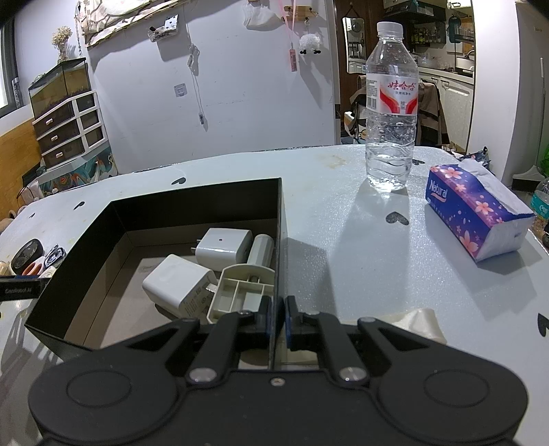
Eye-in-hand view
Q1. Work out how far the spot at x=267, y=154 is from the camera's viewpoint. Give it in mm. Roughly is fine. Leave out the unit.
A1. 446

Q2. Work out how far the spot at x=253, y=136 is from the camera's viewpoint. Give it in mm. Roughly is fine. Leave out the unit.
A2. 1057

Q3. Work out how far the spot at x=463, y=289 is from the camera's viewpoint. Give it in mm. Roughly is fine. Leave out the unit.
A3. 179

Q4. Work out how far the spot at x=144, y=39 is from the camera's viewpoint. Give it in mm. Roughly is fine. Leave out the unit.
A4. 731

